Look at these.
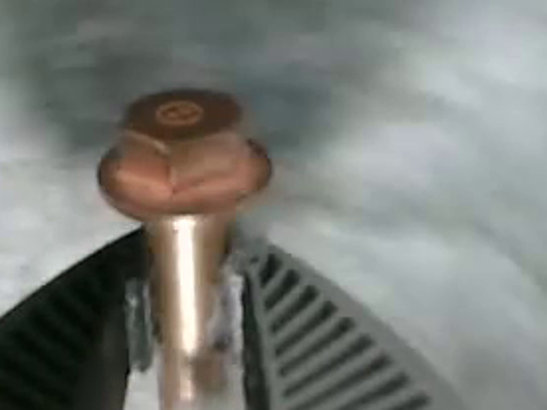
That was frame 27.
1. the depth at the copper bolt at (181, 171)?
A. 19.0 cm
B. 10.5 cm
B
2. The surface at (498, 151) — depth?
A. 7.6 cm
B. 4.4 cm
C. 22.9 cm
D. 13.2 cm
D
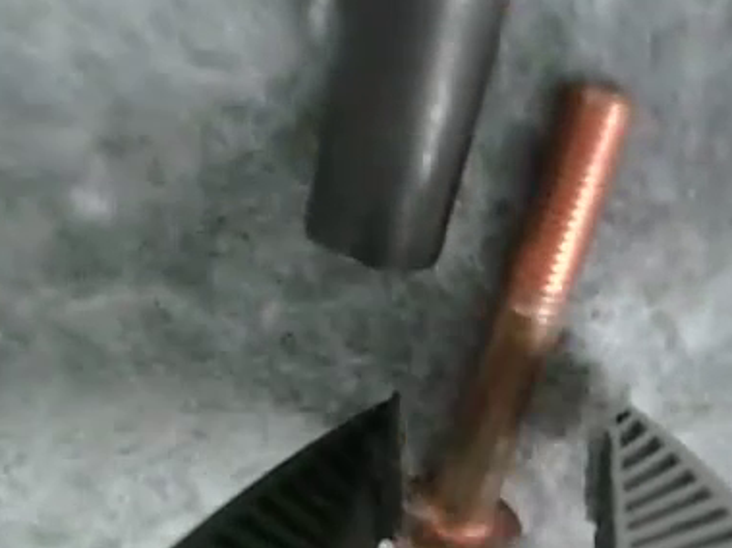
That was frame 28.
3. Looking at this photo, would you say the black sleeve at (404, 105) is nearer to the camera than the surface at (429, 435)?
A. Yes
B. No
A
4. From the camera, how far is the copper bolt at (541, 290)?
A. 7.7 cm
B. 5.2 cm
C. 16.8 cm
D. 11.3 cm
D
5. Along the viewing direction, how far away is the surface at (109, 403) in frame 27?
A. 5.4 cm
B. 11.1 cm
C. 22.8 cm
B
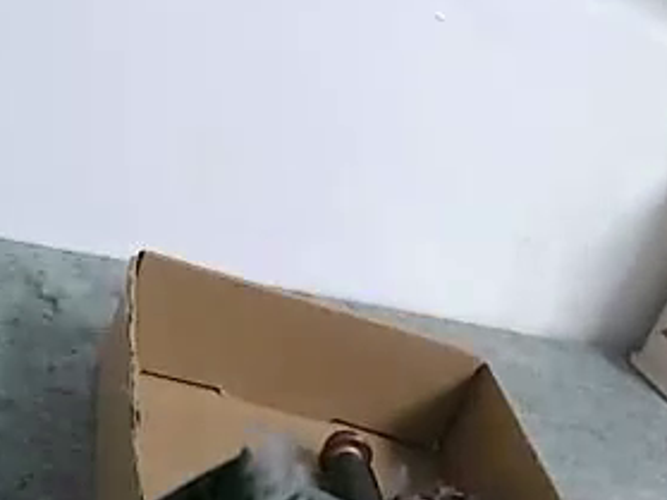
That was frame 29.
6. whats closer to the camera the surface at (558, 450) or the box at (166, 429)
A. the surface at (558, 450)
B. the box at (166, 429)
B
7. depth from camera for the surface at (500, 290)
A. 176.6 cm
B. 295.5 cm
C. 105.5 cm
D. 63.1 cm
D
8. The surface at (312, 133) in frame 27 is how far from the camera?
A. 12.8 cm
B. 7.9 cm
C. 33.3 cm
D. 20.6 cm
A
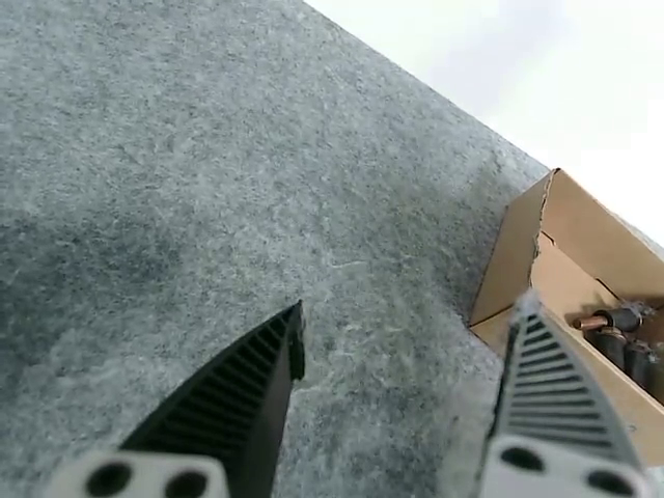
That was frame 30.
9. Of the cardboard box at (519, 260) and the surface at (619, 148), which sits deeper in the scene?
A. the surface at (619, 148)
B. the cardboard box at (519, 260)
A
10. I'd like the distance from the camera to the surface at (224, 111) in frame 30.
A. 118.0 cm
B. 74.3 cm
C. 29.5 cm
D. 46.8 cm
C
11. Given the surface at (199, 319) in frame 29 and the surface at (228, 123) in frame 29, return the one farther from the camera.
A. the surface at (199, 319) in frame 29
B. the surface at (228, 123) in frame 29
B
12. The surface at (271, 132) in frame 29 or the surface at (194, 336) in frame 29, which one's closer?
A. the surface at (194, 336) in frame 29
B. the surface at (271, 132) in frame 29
A
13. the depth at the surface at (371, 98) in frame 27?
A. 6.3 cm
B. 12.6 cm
B
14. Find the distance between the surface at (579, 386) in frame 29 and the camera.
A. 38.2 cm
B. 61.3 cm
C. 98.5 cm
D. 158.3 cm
B
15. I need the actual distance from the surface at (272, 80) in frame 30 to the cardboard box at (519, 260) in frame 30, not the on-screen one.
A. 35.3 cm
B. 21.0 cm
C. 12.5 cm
B
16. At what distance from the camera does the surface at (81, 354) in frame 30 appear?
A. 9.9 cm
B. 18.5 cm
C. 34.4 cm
B
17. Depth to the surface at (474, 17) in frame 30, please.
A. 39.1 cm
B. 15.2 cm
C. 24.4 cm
A
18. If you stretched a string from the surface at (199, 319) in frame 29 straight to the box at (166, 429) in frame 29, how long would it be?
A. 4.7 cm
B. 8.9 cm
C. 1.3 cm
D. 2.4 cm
A
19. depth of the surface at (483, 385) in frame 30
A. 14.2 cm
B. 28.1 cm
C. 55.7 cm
B
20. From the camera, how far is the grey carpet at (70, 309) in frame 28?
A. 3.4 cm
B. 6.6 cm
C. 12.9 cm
C
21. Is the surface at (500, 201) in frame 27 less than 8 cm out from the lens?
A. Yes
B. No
B
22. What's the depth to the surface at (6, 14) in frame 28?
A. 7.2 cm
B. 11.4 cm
B
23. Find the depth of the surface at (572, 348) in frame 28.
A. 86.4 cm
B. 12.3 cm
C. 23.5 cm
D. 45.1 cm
B
